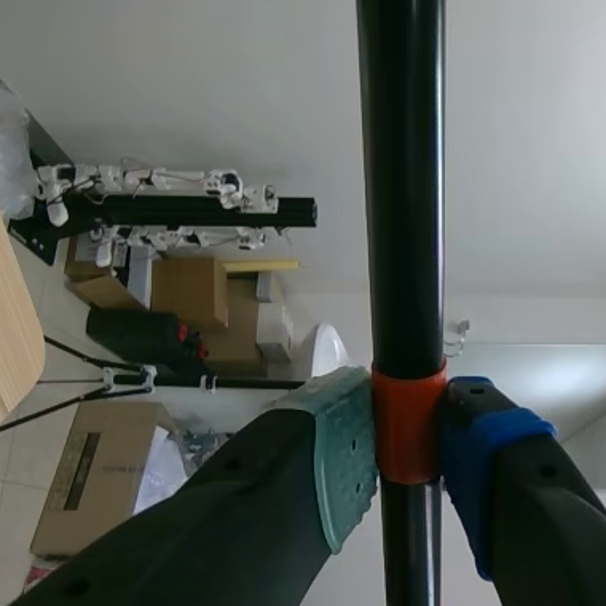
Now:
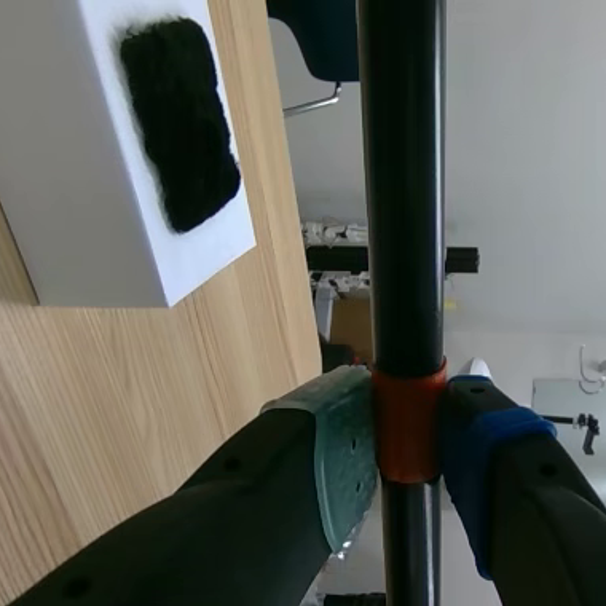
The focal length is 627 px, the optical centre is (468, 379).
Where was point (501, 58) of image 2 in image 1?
out of view
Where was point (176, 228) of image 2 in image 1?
out of view
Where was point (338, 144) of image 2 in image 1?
[133, 68]
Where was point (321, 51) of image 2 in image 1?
out of view
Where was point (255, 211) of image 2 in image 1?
out of view
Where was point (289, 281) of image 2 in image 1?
out of view
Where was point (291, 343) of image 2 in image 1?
out of view
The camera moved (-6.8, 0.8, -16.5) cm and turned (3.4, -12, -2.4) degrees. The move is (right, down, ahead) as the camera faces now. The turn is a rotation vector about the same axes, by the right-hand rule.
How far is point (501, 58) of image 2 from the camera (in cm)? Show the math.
Same point in image 1: out of view, so can't triangulate
Depth by eye ≈ 151.1 cm
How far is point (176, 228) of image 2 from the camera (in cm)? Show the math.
Same point in image 1: out of view, so can't triangulate
Depth by eye ≈ 32.2 cm
